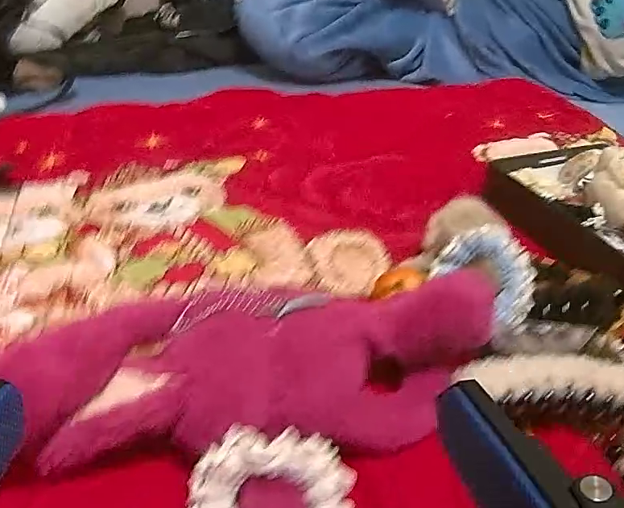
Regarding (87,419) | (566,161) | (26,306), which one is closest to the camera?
(87,419)

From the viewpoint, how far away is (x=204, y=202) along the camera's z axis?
0.42 meters

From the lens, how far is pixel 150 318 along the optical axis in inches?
8.08

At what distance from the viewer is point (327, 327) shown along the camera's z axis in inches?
8.28

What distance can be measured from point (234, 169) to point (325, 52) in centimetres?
37.9

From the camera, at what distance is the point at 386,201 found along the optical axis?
1.460 feet

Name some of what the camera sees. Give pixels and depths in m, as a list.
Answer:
- white frilly scrunchie [270,500]: 0.177 m

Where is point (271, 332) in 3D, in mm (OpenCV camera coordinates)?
(-17, 33, 207)

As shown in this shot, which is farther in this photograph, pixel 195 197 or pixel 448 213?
pixel 195 197

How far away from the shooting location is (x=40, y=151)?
48.3cm

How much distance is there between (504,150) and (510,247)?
0.34m

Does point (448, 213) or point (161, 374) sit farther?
point (448, 213)

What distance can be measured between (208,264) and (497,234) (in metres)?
0.20

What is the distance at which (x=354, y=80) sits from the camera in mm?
828

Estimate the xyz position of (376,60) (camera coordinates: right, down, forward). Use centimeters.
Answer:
(12.3, -34.0, 82.8)

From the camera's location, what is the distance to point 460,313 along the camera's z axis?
0.23 m

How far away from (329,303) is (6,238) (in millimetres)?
281

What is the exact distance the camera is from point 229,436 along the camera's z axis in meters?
0.18
